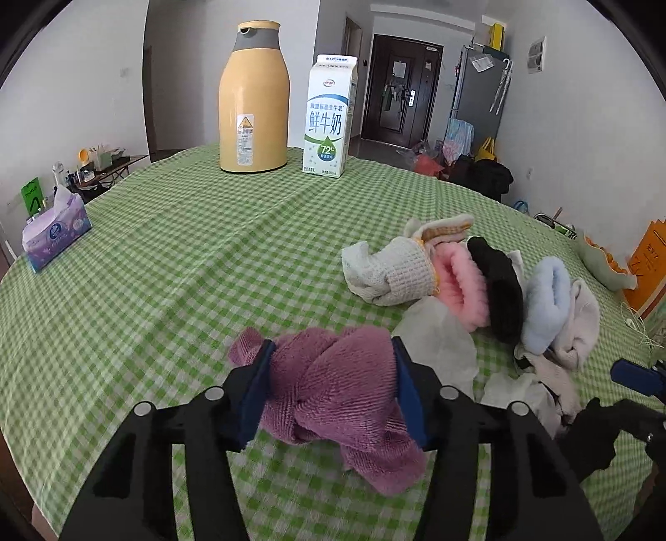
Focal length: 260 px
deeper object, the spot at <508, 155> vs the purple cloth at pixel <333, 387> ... the spot at <508, 155>
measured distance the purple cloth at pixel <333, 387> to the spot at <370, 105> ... 196.2 inches
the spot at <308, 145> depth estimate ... 16.2 inches
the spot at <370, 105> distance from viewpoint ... 151.0 inches
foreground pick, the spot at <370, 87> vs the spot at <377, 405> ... the spot at <377, 405>
